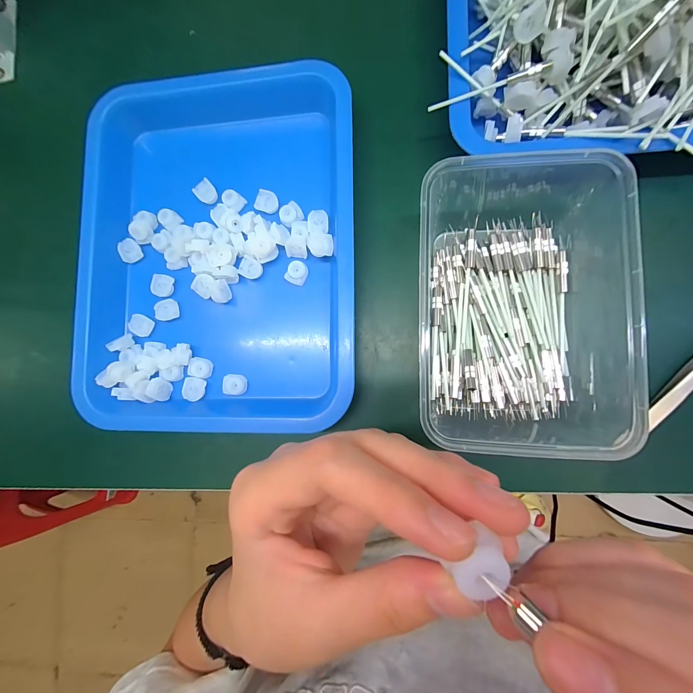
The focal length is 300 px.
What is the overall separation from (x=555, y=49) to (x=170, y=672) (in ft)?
1.684

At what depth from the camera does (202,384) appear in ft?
0.799

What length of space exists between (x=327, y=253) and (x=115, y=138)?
0.215 meters

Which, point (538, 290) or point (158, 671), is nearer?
point (538, 290)

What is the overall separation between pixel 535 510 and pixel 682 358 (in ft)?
0.738

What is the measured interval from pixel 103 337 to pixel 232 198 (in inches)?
6.15

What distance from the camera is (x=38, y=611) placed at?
108.5 cm

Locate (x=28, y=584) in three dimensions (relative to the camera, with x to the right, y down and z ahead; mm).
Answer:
(-1164, 872, 1087)

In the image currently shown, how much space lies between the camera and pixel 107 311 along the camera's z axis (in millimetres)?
250

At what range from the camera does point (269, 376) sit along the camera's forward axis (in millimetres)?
244

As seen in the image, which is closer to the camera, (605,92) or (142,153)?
(605,92)

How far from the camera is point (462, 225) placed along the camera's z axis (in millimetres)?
225

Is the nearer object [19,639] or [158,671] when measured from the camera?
[158,671]

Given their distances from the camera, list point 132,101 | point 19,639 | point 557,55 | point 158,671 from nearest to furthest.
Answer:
point 557,55 < point 158,671 < point 132,101 < point 19,639

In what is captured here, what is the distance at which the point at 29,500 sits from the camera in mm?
955

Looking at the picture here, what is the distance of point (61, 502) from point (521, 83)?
5.009 ft

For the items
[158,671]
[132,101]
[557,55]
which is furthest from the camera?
[132,101]

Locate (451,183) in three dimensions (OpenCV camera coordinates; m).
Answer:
(0.083, -0.128, 0.233)

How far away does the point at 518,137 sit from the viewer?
0.676 feet

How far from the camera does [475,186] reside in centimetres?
23.4

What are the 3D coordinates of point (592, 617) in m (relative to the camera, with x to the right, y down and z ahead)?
(0.052, 0.057, 0.062)

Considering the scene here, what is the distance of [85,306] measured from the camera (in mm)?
240

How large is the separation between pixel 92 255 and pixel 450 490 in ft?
1.015
